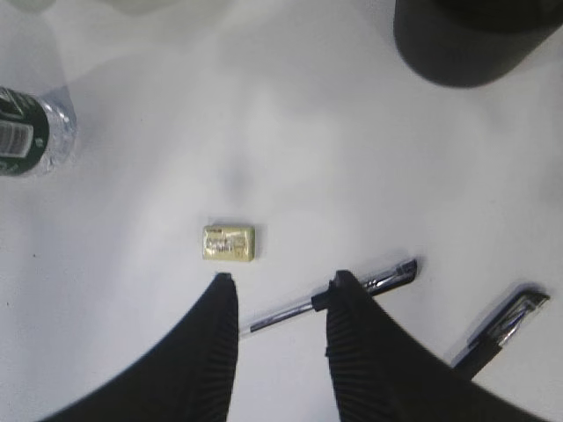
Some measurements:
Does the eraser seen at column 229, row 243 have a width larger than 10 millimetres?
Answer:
Yes
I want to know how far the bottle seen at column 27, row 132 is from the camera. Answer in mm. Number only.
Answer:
259
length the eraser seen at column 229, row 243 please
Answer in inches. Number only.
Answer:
1.5
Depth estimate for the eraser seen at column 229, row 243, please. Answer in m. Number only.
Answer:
0.287
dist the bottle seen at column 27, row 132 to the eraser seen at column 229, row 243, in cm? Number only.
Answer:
13.8
